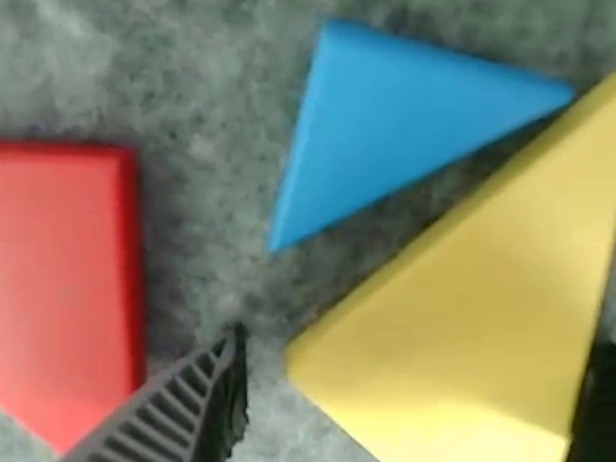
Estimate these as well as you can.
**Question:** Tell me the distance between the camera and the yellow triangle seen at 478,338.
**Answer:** 97 millimetres

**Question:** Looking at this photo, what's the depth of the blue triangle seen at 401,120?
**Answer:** 85 millimetres

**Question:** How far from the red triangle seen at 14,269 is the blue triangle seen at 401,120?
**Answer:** 59 millimetres

